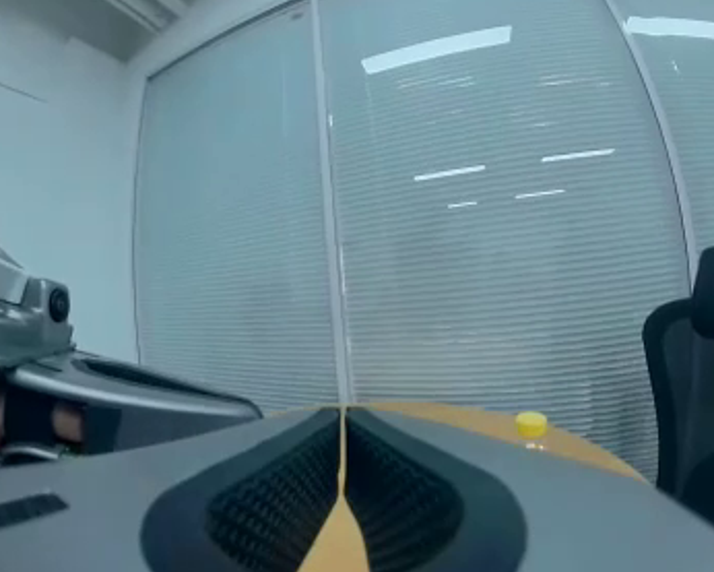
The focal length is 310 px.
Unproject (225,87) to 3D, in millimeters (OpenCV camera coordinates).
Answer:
(-587, -879, 1154)

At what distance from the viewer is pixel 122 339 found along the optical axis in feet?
4.34

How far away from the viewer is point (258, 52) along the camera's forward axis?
1.10 meters

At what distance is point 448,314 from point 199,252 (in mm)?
994

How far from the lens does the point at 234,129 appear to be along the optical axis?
3.734 feet

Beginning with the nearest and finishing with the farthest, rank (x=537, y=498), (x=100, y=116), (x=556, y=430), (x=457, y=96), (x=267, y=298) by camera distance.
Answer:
(x=537, y=498) < (x=556, y=430) < (x=457, y=96) < (x=267, y=298) < (x=100, y=116)

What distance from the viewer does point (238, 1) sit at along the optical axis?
44.72 inches

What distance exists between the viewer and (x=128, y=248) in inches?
51.96

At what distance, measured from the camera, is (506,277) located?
2.823 ft

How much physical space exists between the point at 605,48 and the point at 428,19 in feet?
2.08

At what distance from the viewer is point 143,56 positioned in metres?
1.37

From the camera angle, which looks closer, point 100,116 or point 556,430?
point 556,430

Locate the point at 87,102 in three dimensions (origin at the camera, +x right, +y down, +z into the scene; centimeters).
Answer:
(-152.2, -99.7, 121.2)

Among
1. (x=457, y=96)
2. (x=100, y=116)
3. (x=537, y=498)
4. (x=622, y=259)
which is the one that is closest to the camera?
(x=537, y=498)

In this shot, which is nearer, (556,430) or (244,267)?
(556,430)

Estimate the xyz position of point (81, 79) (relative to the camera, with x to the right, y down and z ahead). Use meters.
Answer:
(-1.574, -1.134, 1.160)

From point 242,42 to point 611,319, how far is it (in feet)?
5.91

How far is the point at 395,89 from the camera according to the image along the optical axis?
93.5 centimetres

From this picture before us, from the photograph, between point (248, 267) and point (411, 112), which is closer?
point (411, 112)

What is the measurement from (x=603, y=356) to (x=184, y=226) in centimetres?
159.8

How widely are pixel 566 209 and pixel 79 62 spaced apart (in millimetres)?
2478

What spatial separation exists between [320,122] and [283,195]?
29.7 centimetres

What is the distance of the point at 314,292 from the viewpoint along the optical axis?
1.05m
